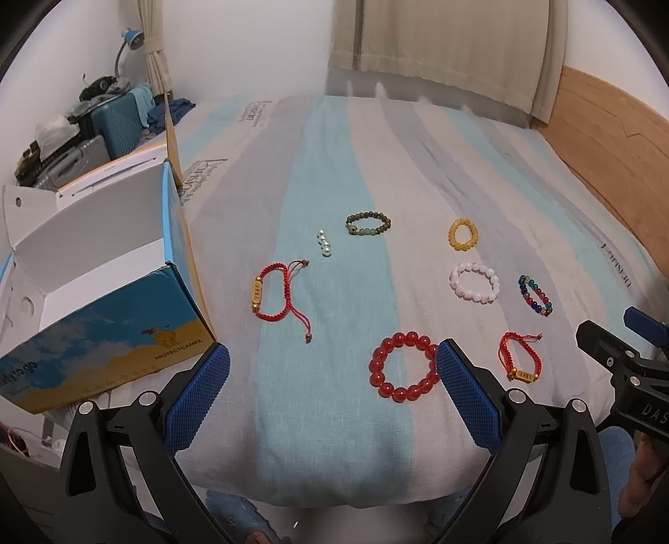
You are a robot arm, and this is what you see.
Query: Compute the depth of the surface at (507, 145) in camera coordinates. A rough figure will do. Don't use digits.
Result: Eighty-one centimetres.
Query: How much deeper does the surface at (371, 152) sit in the image than the surface at (161, 250)? A rough figure will do. Don't use digits.
Result: Twenty-eight centimetres.
Query: Camera-to-surface at (261, 119) range? A rough figure will do. Don't use digits.
Result: Eighty-one centimetres.
